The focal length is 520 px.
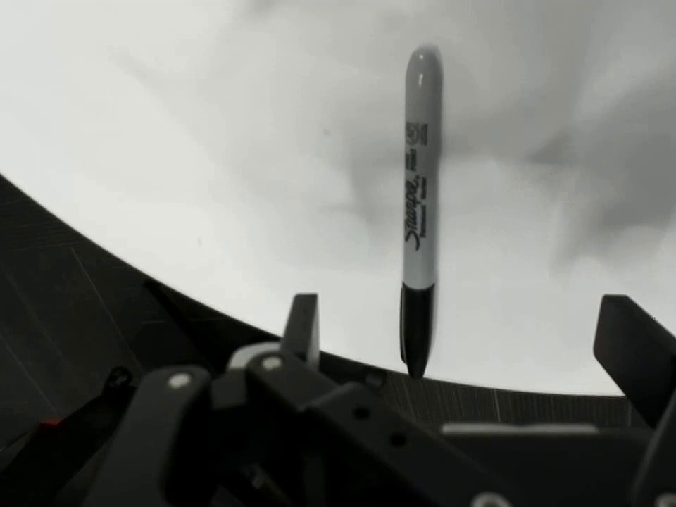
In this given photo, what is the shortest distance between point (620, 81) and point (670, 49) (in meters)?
0.01

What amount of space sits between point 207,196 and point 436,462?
6.50 inches

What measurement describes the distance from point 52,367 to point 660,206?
1796mm

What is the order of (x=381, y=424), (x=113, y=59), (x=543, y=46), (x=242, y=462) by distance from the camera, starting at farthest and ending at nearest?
(x=113, y=59), (x=543, y=46), (x=242, y=462), (x=381, y=424)

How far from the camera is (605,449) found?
0.293 ft

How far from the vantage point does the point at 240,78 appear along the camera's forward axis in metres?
0.19

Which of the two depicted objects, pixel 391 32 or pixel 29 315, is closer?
pixel 391 32

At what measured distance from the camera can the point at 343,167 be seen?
19.2 cm

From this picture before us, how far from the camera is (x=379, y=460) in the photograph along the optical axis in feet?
0.26

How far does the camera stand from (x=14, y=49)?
20.4cm

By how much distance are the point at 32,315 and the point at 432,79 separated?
1.64 m

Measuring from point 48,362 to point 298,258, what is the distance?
5.501 feet

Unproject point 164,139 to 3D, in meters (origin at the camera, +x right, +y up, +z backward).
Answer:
(-0.068, 0.045, -0.207)

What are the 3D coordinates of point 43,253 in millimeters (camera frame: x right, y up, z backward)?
(-754, 1, -1358)

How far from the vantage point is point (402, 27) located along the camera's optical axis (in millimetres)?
162

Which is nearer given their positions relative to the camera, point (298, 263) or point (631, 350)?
point (631, 350)

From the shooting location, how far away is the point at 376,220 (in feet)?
0.66

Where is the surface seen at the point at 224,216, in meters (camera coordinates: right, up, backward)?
(-0.047, 0.016, -0.219)

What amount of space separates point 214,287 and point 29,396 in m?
1.84

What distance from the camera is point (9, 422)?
1.88 metres

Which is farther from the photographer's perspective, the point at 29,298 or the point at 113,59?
the point at 29,298

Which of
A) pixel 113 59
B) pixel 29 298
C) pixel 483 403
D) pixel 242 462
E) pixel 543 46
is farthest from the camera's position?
pixel 29 298

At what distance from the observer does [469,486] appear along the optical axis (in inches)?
2.81
